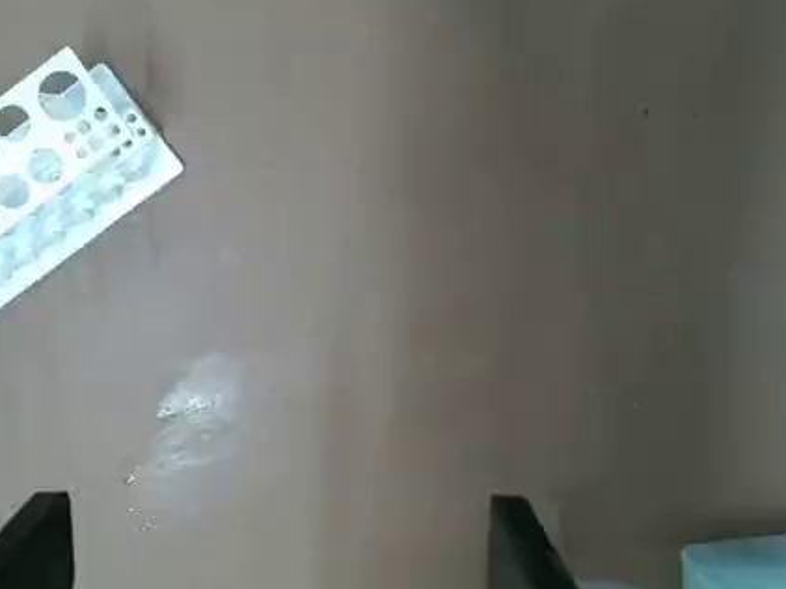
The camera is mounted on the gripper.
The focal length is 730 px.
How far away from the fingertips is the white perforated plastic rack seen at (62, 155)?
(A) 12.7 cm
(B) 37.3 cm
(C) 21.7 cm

B

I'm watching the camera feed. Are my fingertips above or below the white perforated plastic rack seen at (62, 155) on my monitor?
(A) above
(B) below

B

